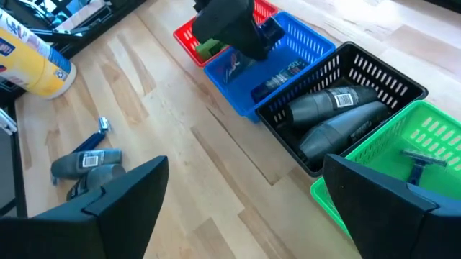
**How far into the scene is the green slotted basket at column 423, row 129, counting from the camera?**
25.3 cm

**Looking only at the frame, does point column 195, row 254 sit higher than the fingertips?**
no

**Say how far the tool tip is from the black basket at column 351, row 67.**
27.9 cm

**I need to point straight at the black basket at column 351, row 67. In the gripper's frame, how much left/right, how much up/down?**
15.4 cm to the right, then 2.2 cm up

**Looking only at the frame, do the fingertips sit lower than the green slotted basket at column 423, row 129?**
yes

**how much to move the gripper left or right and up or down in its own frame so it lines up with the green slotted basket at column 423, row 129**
20.0 cm to the right, then 3.4 cm down

